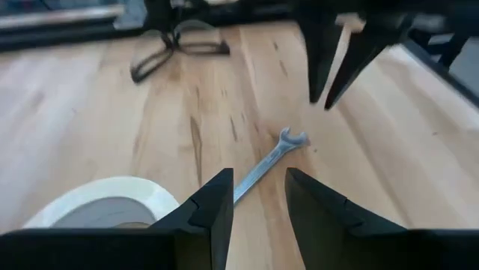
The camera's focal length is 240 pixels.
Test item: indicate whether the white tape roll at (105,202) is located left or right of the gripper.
left
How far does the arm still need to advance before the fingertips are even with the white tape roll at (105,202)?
4.5cm
